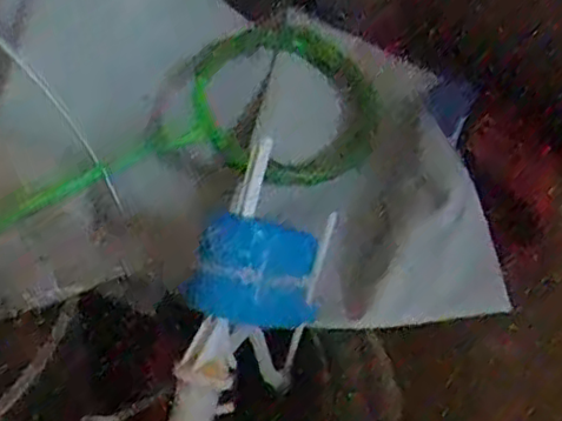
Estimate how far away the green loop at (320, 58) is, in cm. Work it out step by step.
Edge pixels: (192, 105), (379, 105)
Actual size ≈ 16.0 cm
Apparent size = 379 − 192 = 187 px
Focal length ≈ 770 px
Distance from the camera = focal length × actual size / apparent size = 770 × 16.0 / 187 = 65.9 cm
